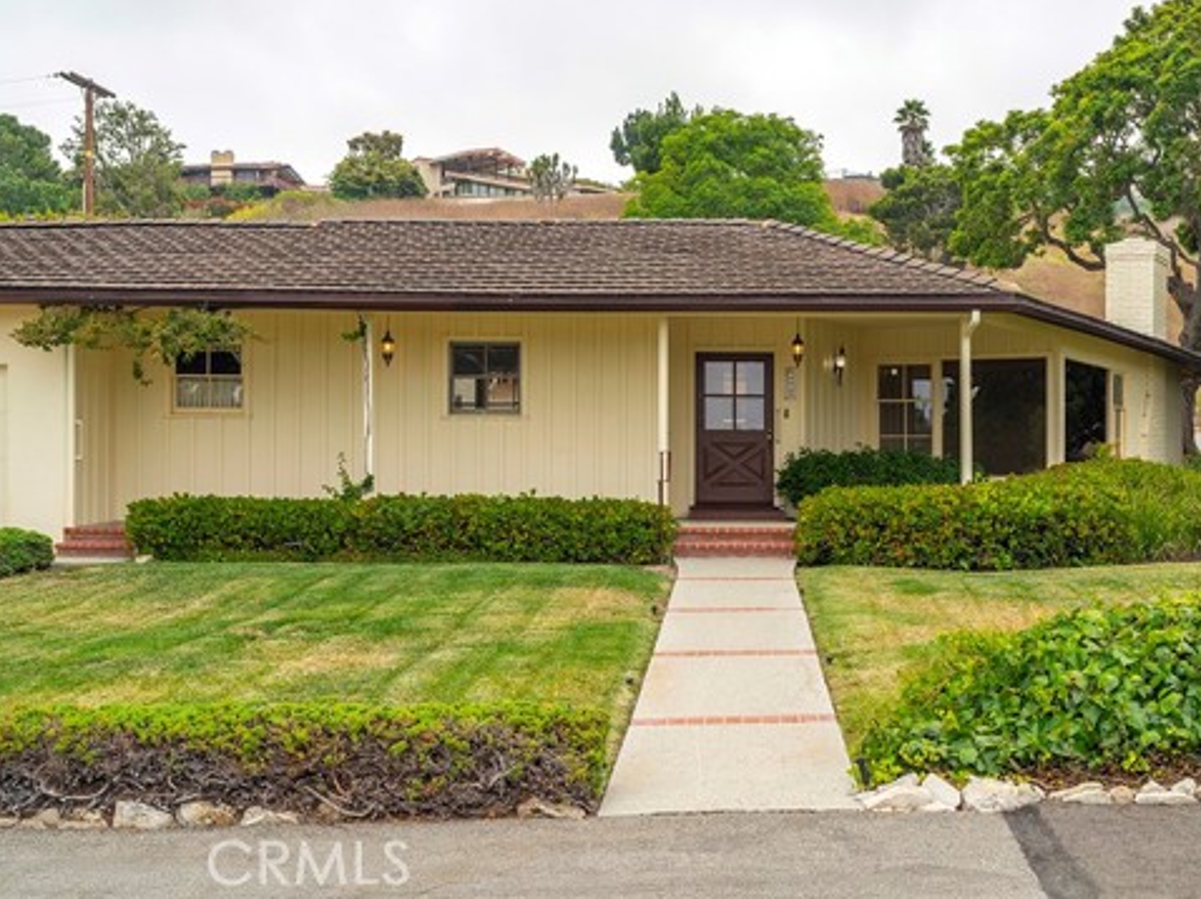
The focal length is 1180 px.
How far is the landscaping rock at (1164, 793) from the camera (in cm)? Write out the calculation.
Opposite edges: (1134, 795), (1194, 791)
Physical span ~ 26.4 cm
Apparent span = sqrt((1194 - 1134)**2 + (795 - 791)**2) = 60 px
Distance from the camera = focal length * physical span / apparent span = 1180 * 26.4 / 60 = 519.2 cm
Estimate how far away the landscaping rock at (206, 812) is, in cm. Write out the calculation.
Opposite edges: (176, 815), (235, 812)
Physical span ~ 25.2 cm
Apparent span = sqrt((235 - 176)**2 + (815 - 812)**2) = 59 px
Distance from the camera = focal length * physical span / apparent span = 1180 * 25.2 / 59 = 504.0 cm
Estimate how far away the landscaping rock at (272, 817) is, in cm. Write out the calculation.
Opposite edges: (238, 821), (298, 817)
Physical span ~ 25.8 cm
Apparent span = sqrt((298 - 238)**2 + (821 - 817)**2) = 60 px
Distance from the camera = focal length * physical span / apparent span = 1180 * 25.8 / 60 = 507.4 cm
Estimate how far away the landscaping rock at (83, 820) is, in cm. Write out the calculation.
Opposite edges: (59, 825), (109, 825)
Physical span ~ 21.6 cm
Apparent span = 109 - 59 = 50 px
Distance from the camera = focal length * physical span / apparent span = 1180 * 21.6 / 50 = 509.8 cm
